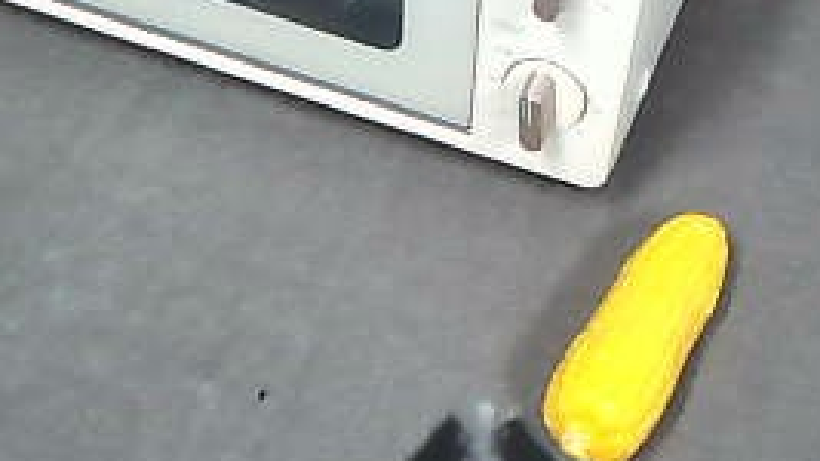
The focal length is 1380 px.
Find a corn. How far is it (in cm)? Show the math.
Pixel: (621, 370)
Opposite edges: (597, 314), (685, 358)
Size in pixels = sqrt((685 - 597)**2 + (358 - 314)**2) = 98 px
True size ~ 3.9 cm
Distance from the camera = focal length * true size / size in pixels = 1380 * 3.9 / 98 = 54.9 cm
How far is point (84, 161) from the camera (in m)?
0.633
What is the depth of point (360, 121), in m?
0.665
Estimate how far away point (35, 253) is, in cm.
59.9
